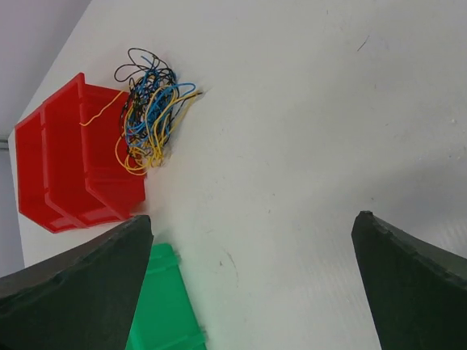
Considering only horizontal position, should the red plastic two-compartment bin at (74, 168) be moved right or left to be centred in the frame?
right
Which vertical direction in the frame gets the green plastic bin at (165, 344) over to the red plastic two-compartment bin at (74, 168)?
up
If the robot picked up the red plastic two-compartment bin at (74, 168), which horizontal direction would it need to carry it to reach the green plastic bin at (165, 344)?
right
